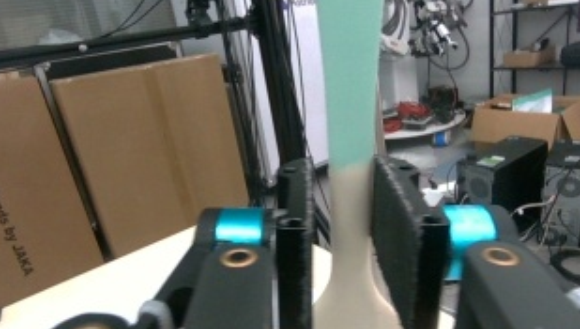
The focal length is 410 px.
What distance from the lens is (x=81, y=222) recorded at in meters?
1.908

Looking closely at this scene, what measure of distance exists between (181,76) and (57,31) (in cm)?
123.0

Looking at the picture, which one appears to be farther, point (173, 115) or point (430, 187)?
point (430, 187)

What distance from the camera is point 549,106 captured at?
236.4 centimetres

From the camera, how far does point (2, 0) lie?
246.7 cm

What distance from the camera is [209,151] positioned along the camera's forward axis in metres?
2.125

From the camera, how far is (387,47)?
2788mm

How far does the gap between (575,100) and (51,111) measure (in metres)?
2.782

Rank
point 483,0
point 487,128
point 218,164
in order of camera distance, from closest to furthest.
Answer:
point 218,164
point 487,128
point 483,0

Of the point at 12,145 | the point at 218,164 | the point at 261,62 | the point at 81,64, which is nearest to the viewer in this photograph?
the point at 261,62

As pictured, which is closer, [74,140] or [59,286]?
[59,286]

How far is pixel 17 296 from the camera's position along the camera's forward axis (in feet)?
5.877

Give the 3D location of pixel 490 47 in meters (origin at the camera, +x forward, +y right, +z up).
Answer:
(2.951, 1.467, 0.849)

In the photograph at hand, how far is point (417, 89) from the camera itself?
10.889ft

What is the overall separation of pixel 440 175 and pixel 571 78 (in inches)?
46.61

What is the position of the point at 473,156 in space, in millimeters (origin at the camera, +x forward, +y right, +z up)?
(1620, 741, 30)

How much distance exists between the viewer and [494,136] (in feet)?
8.041

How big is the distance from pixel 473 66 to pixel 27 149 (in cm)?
295.5

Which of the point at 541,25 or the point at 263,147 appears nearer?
the point at 263,147

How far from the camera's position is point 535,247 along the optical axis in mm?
1568

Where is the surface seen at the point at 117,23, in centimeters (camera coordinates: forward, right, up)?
(282.2, -116.7, 95.3)

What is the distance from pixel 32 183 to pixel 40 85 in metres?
0.417

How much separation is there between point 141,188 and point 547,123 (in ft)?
7.006
